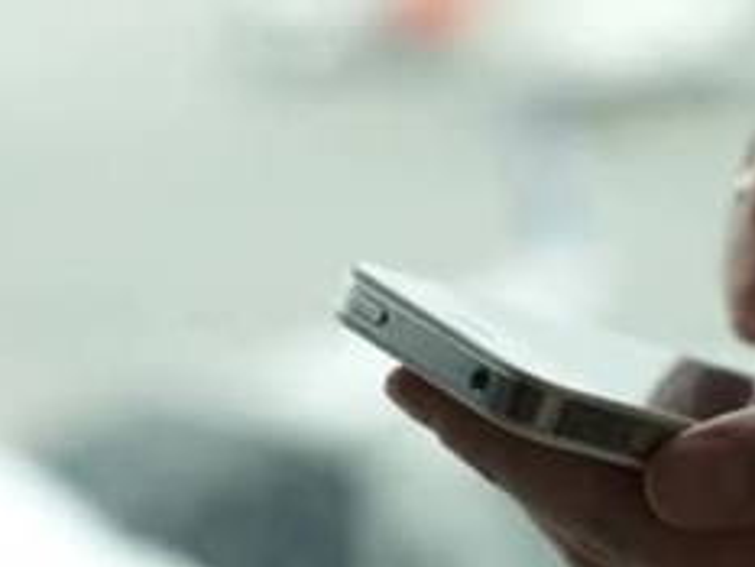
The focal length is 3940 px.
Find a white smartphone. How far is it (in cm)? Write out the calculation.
Pixel: (539, 367)
Edge pixels: (341, 309), (746, 403)
Size in the image = sqrt((746 - 341)**2 + (403 - 309)**2) = 416 px
True size ~ 7.6 cm
Depth = focal length * true size / size in the image = 3940 * 7.6 / 416 = 72.0 cm
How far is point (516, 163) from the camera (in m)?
1.07
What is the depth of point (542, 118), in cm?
106.2
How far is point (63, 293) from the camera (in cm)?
100.4
